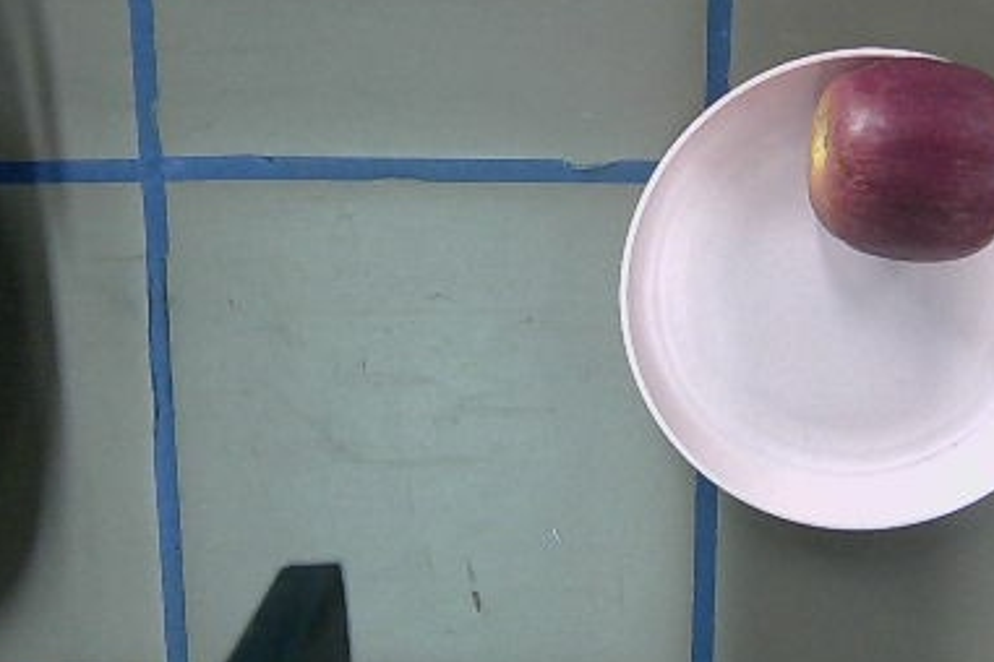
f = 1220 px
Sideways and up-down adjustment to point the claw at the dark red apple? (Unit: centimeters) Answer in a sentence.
Correction is 8.4 centimetres right and 3.9 centimetres up.
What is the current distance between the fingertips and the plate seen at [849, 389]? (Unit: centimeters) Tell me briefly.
My estimate: 37.4 centimetres.
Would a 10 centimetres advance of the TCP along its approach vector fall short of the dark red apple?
Yes.
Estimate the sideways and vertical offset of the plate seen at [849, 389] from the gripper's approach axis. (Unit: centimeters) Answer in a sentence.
Move 7.7 centimetres right and 7.7 centimetres down.
